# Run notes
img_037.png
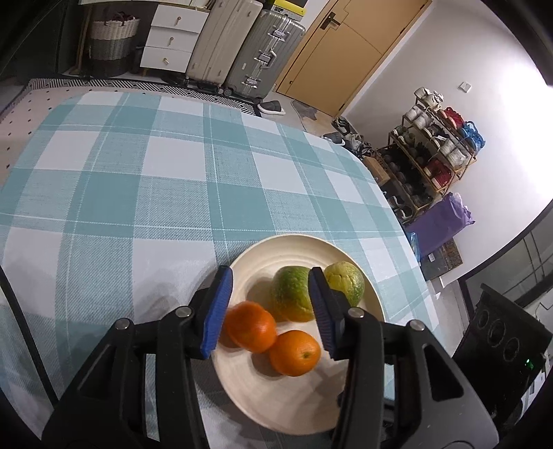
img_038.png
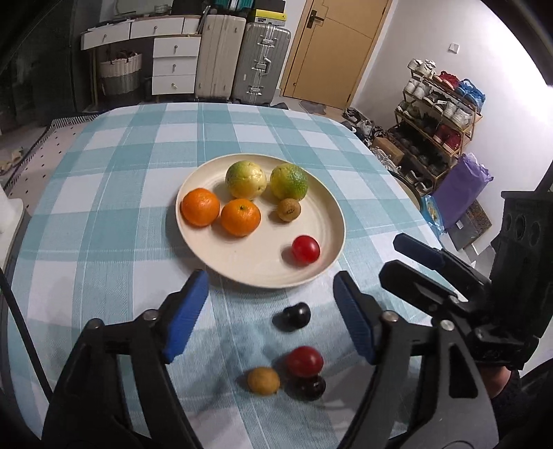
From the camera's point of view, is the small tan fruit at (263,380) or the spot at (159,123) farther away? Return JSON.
{"estimate": "spot at (159,123)"}
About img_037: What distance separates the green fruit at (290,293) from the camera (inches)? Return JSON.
{"estimate_in": 6.0}
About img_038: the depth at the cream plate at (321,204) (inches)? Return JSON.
{"estimate_in": 11.3}
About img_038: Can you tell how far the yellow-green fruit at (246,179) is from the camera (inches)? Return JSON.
{"estimate_in": 9.1}
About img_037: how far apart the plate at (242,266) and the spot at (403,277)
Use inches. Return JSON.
{"estimate_in": 12.3}
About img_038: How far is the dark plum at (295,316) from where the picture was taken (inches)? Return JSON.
{"estimate_in": 6.7}
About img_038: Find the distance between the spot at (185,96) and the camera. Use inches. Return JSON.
{"estimate_in": 54.1}
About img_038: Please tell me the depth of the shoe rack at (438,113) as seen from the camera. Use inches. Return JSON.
{"estimate_in": 41.4}
